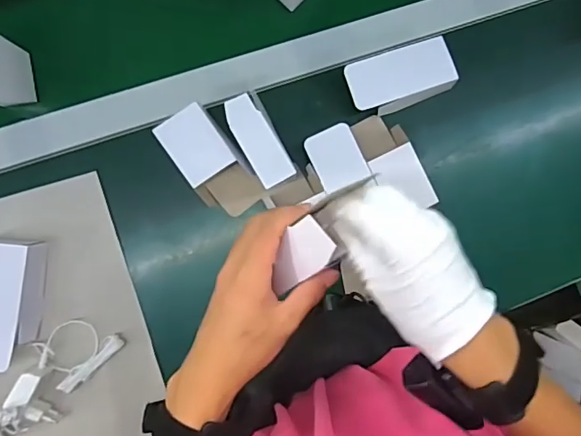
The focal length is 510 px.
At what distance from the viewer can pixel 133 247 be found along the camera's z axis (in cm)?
68.7

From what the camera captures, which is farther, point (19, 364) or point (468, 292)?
point (19, 364)

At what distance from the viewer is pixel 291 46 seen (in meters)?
0.708

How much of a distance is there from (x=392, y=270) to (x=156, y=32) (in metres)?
0.718

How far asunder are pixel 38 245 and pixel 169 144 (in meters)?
0.195

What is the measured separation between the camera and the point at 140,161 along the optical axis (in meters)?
0.680

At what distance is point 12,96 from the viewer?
2.149ft

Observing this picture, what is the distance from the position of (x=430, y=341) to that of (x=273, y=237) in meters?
0.137

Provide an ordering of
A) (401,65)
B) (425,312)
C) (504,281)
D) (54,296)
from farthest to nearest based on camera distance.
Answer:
(504,281)
(54,296)
(401,65)
(425,312)

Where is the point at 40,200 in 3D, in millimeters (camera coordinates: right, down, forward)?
(-344, -28, 765)

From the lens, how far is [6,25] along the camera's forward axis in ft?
2.501

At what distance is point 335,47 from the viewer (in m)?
0.695

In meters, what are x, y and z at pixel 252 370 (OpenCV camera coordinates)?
(-0.026, 0.113, 0.396)

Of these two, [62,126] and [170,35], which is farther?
[170,35]

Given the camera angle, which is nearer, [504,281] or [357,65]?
[357,65]

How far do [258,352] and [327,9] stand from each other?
0.504m

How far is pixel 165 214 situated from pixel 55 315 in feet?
0.608

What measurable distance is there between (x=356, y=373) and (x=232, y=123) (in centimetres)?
31.9

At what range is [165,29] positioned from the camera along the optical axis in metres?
0.889

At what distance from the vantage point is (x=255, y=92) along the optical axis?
0.687 metres

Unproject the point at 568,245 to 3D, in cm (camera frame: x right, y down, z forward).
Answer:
(46.1, 4.7, 78.8)

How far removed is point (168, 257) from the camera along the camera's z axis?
689mm

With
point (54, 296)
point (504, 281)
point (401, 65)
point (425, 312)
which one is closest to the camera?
point (425, 312)
